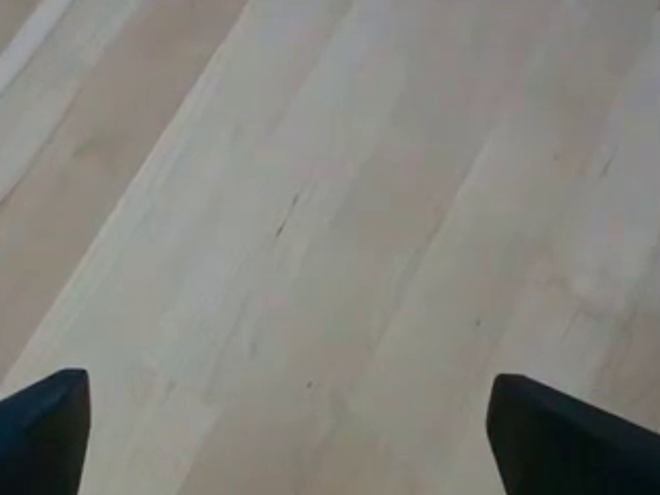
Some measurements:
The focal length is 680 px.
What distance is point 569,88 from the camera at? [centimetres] 37.2 centimetres.
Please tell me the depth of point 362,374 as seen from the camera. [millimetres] 315 millimetres.
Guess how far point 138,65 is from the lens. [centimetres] 34.2 centimetres.
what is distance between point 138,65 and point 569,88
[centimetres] 22.1 centimetres.
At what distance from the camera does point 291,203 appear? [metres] 0.333 metres.
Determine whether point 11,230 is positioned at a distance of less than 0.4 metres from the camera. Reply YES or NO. YES.
